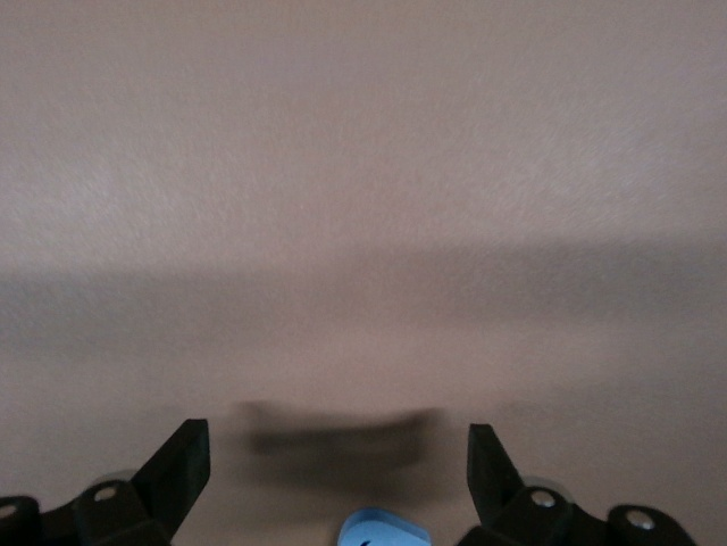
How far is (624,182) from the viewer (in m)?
0.161

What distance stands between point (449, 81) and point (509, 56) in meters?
0.023

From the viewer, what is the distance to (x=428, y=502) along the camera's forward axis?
170 millimetres

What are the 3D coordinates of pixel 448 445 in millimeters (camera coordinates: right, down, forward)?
(31, 64, 168)

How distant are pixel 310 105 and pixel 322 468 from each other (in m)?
0.135

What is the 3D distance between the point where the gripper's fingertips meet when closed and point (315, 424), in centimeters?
1.2

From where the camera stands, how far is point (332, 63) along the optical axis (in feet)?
0.512

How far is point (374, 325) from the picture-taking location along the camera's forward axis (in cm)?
16.4

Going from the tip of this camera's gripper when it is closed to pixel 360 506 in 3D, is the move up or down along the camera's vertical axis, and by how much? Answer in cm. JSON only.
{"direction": "down", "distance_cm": 2.6}

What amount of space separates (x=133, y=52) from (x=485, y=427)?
0.583 ft

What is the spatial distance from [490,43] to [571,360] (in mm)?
120

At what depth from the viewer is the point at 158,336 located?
16.3 cm

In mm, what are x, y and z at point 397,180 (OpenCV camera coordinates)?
(11, -35, 160)

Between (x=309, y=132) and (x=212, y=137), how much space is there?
0.114ft

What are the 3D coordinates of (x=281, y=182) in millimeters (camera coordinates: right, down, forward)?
(-31, -34, 159)

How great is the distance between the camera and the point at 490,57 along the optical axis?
0.157 meters

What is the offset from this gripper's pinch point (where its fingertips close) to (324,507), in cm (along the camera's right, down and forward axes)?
(-0.6, 2.7, 0.5)

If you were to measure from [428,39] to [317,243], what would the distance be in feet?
0.273

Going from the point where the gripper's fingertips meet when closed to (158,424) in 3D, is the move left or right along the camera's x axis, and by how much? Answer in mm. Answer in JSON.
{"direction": "left", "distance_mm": 69}

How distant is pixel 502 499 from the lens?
11.4cm

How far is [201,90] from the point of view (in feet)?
0.513

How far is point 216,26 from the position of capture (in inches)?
6.09
